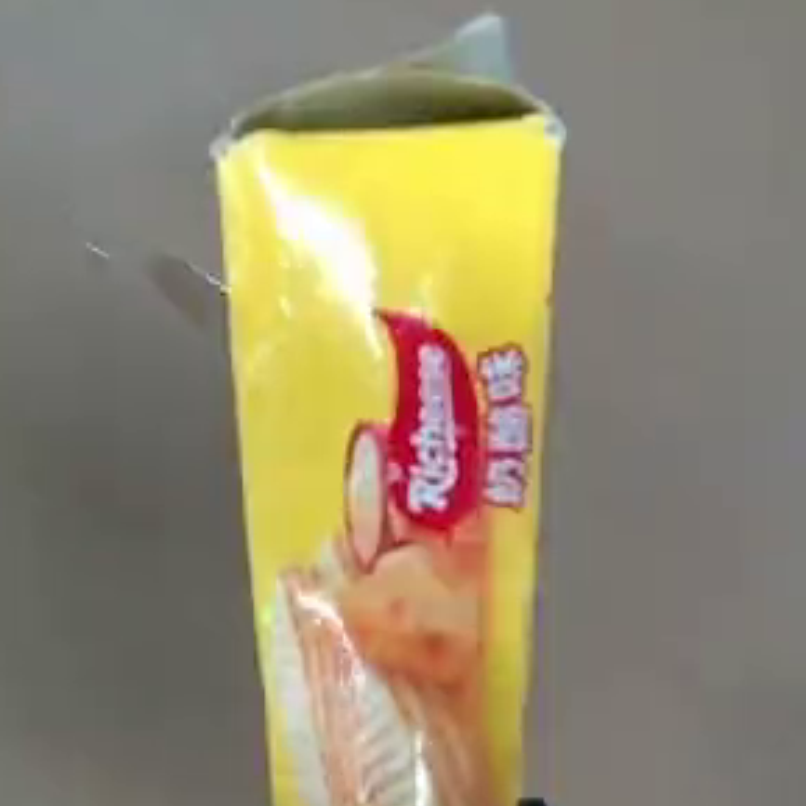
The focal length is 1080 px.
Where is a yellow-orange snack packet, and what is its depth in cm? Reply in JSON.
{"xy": [394, 191], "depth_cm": 9.2}
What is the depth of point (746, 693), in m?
0.443
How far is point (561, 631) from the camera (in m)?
0.455
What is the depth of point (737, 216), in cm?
45.5
